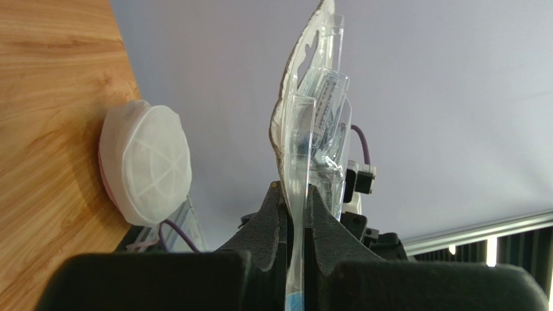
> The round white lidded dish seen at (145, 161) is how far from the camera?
41.3 centimeters
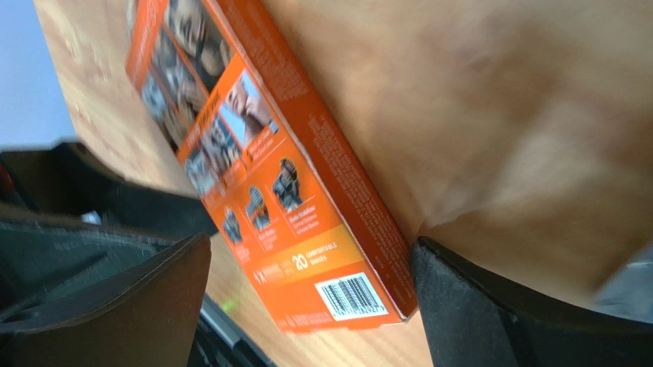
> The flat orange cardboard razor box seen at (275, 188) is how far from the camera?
15.5 centimeters
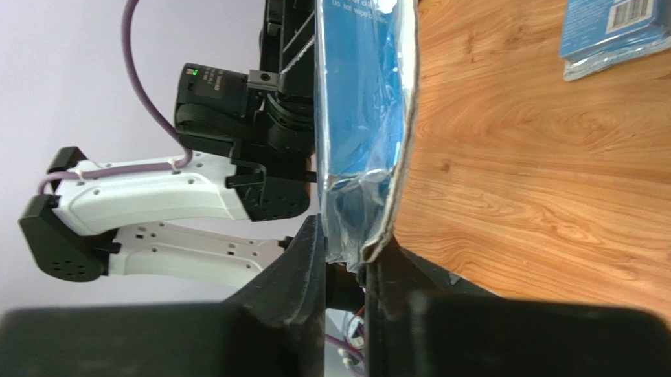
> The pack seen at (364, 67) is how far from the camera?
10.6 centimeters
